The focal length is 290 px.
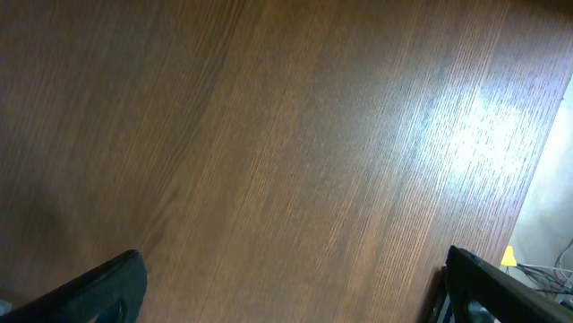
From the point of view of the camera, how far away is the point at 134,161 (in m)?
0.337

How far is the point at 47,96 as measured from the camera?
338 millimetres

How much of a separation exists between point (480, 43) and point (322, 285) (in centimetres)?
33.5

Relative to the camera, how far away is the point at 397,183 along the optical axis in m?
0.334

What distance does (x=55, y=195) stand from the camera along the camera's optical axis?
13.32 inches

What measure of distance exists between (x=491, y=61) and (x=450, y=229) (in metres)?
0.200

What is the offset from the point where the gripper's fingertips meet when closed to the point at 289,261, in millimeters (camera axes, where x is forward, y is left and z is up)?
(241, -7, -82)

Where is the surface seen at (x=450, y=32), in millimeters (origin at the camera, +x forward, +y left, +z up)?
(334, -194, 148)

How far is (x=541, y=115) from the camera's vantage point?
33.3 centimetres

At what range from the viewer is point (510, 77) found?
334 millimetres

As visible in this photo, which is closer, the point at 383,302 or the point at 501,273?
the point at 501,273

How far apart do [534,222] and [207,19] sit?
1500mm

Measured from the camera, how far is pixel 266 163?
33.6 centimetres

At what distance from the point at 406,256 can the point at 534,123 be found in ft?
0.700

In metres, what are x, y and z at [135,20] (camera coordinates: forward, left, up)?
(0.337, 0.173, 0.164)

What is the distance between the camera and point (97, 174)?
1.107 feet

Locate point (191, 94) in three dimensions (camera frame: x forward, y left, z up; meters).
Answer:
(0.336, 0.107, 0.076)

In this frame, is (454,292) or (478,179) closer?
(454,292)

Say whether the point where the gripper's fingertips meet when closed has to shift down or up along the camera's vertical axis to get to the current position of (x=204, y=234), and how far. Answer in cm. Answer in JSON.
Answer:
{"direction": "down", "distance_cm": 5.1}

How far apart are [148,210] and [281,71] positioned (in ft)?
0.733

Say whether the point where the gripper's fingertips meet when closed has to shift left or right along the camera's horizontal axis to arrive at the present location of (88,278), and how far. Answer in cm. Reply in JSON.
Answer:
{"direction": "left", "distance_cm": 4.9}

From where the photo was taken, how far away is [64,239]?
1.109 feet

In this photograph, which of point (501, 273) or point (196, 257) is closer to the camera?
point (501, 273)

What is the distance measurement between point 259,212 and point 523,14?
381 mm

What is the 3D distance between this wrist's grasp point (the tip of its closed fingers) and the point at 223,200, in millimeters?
251
